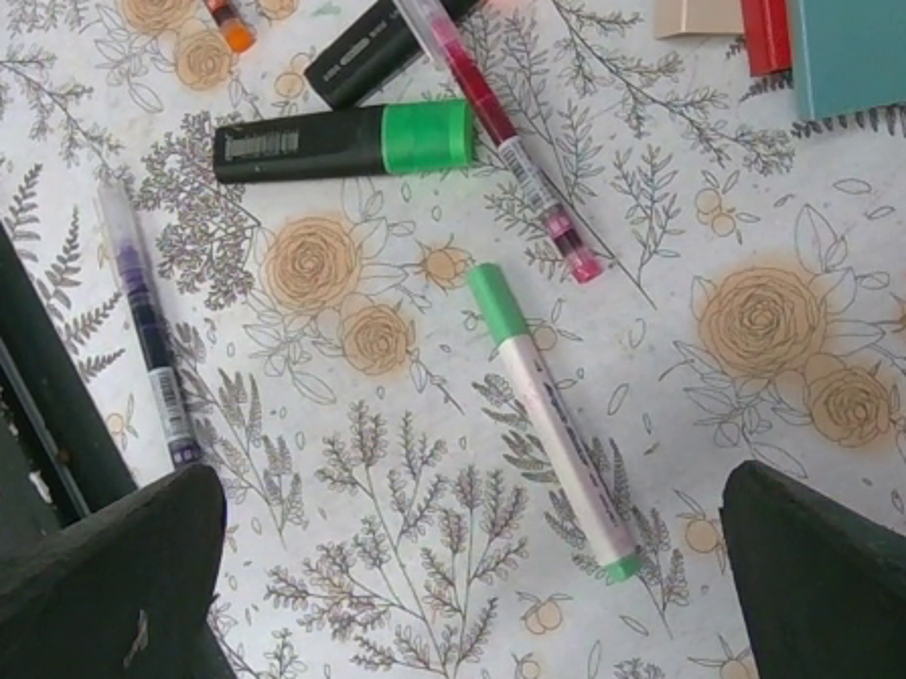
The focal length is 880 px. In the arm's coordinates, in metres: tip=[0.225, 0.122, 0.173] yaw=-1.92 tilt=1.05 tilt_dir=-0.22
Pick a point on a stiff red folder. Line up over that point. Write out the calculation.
Stiff red folder: pixel (769, 19)
Going straight down, the gripper lands at: (576, 499)
Gap right in the picture ≈ 0.071 m
Gap up in the picture ≈ 0.159 m
Picture right, in the arm's axes = (cos(yaw), sin(yaw)) = (cos(-1.92), sin(-1.92)) = (-0.342, -0.940)
Picture up, in the arm's axes = (-sin(yaw), cos(yaw)) = (0.940, -0.342)
Move = gap right × picture right + gap up × picture up = 0.071 × (-0.342, -0.940) + 0.159 × (0.940, -0.342) = (0.125, -0.121) m
Target = tip + move = (0.225, 0.122) + (0.125, -0.121) = (0.350, 0.001) m
Length of the move = √(0.125² + (-0.121)²) = 0.174 m
Lined up before moving (within 0.02 m)? 0.174 ≥ 0.02, so no
